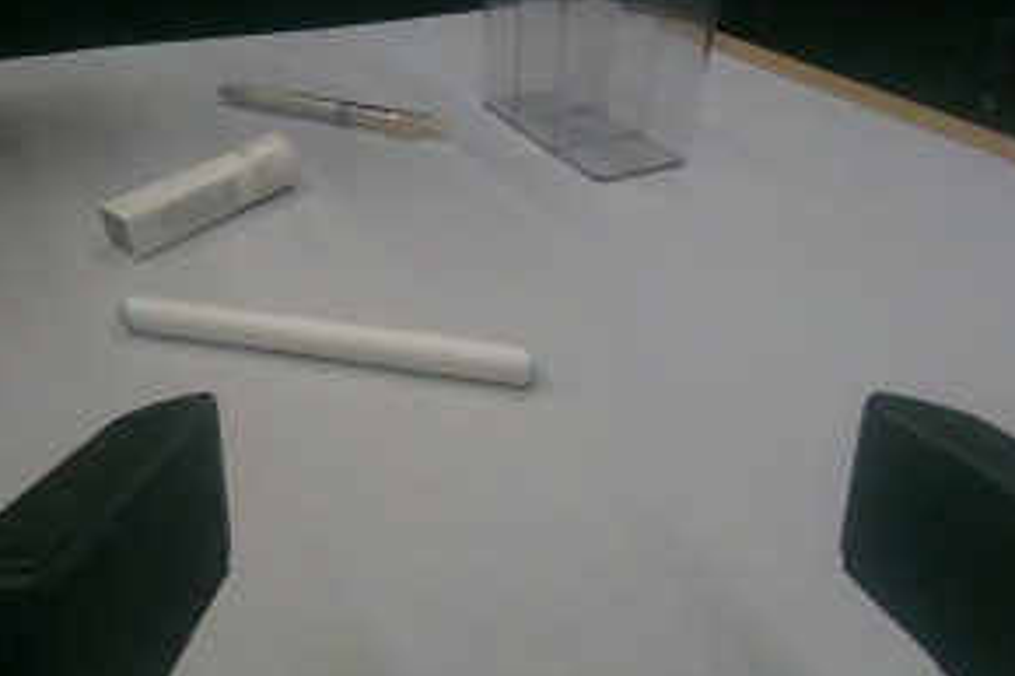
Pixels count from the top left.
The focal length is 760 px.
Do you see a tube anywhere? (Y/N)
Y

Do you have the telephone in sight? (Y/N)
N

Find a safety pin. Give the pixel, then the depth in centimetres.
I don't see a safety pin.

